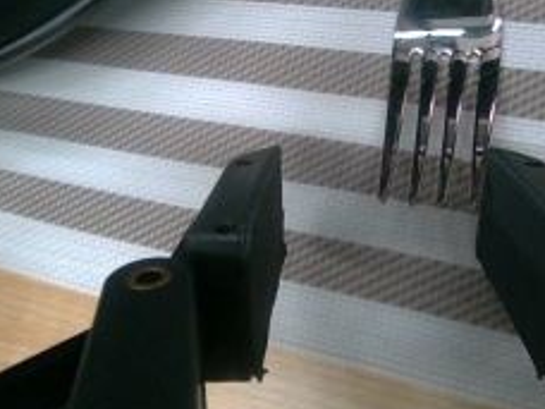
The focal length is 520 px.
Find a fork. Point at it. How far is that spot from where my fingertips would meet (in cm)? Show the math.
Where the fingertips would meet: pixel (372, 197), depth ≈ 11.2 cm
Fork: pixel (445, 39), depth ≈ 11.9 cm
Forward = object depth − fingertip depth = 11.9 − 11.2 = 0.7 cm
Right of the fingertips ≈ 1.7 cm
Down from the fingertips ≈ -3.6 cm
Total distance = √(forward² + right² + down²) = √(0.7² + 1.7² + (-3.6)²) = 4.0 cm
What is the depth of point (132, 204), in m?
0.13
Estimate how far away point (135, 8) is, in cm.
14.8
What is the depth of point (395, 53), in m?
0.12
